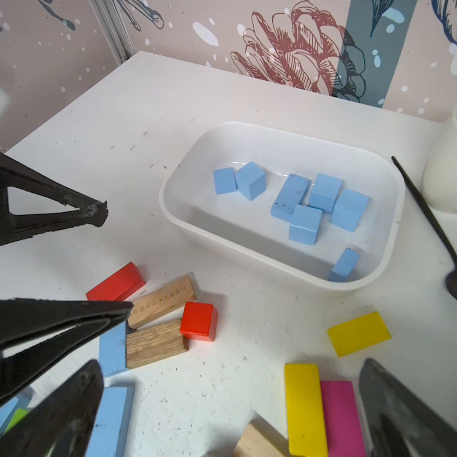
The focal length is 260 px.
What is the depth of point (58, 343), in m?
0.141
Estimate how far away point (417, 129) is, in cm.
37.7
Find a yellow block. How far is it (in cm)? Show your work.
Location: (305, 413)
Opposite edges: (287, 411), (323, 409)
Apparent span = sqrt((323 - 287)^2 + (411 - 409)^2) = 36 px
Physical span: about 2.8 cm
Distance from the camera = focal length * physical span / apparent span = 260 * 2.8 / 36 = 20.2 cm
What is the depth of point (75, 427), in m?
0.081
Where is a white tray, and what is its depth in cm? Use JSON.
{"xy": [234, 226], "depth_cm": 33.5}
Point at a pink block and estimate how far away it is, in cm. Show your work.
Location: (345, 430)
Opposite edges: (325, 421), (358, 417)
Apparent span = sqrt((358 - 325)^2 + (421 - 417)^2) = 33 px
Physical span: about 2.7 cm
Distance from the camera = focal length * physical span / apparent span = 260 * 2.7 / 33 = 21.3 cm
